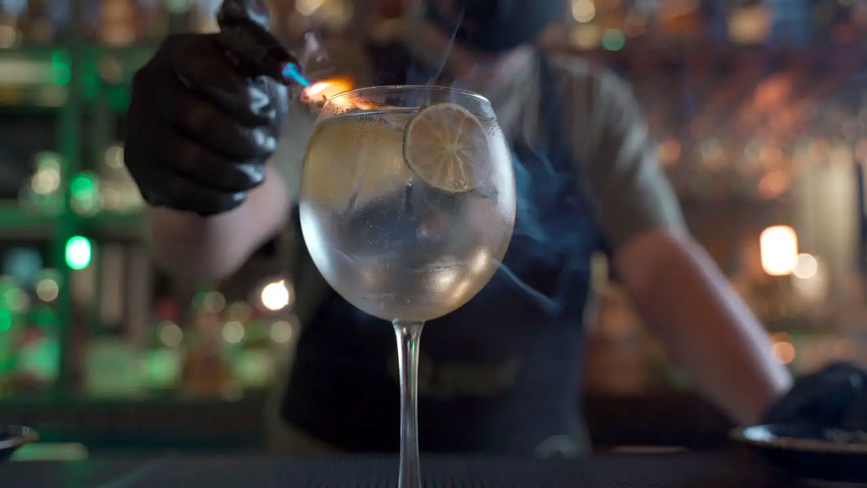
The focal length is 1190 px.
What is the depth value of the lime slice? Report lengths in meters. -> ~0.606 m.
What is the depth value of the clear drink at (399, 219)? Report lengths in meters. -> ~0.598 m.
What is the depth value of the black latex glove at (200, 127)? Report lengths in meters. -> ~0.666 m.
